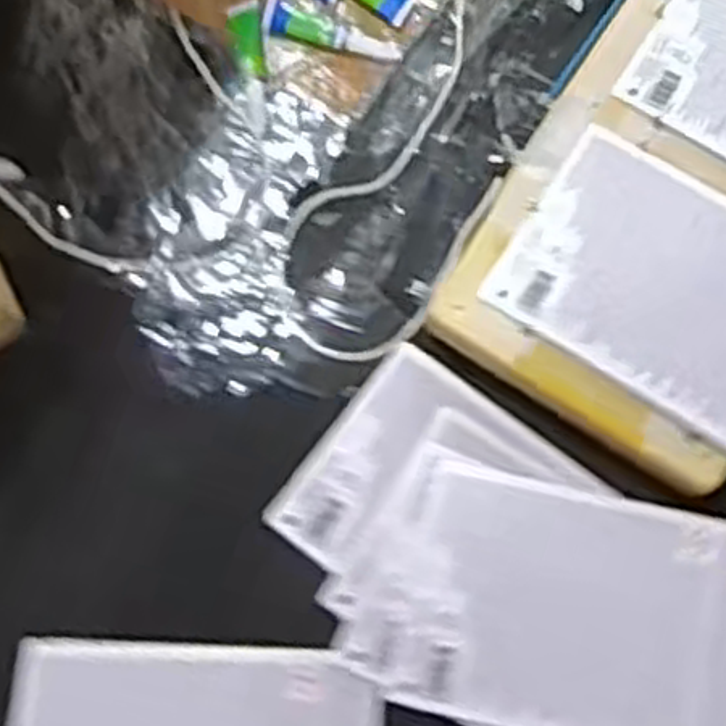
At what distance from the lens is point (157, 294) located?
1.984 ft

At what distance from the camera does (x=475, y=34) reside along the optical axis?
63.1cm

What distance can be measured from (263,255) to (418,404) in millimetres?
117

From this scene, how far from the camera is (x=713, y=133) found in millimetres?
572

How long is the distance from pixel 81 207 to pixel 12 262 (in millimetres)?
46

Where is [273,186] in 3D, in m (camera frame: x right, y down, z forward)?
(-0.049, -0.099, 0.618)

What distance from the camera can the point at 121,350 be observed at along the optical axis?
602 mm

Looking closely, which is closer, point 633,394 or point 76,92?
point 633,394

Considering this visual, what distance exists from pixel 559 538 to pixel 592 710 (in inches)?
3.10

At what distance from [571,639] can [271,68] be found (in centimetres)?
34.5

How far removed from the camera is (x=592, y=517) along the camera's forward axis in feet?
1.841

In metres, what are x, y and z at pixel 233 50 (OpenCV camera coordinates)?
(-0.075, -0.179, 0.631)

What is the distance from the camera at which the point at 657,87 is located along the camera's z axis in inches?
22.78

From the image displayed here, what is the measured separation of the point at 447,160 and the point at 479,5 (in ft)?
0.330

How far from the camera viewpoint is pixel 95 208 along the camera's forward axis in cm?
61.8

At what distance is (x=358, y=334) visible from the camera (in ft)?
1.973

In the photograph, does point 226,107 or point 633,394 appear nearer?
point 633,394

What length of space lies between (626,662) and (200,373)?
10.05 inches

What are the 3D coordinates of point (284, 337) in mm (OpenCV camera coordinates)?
(-41, -15, 601)

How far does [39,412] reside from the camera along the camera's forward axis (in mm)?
604

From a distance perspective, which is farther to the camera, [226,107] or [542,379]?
[226,107]
